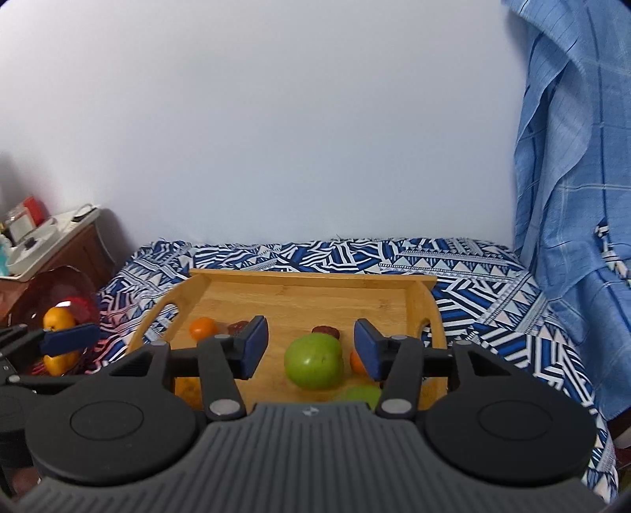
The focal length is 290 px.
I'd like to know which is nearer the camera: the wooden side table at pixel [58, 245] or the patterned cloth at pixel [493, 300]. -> the patterned cloth
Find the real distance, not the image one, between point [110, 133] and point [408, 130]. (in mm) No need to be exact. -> about 619mm
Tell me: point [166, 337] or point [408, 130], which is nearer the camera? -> point [166, 337]
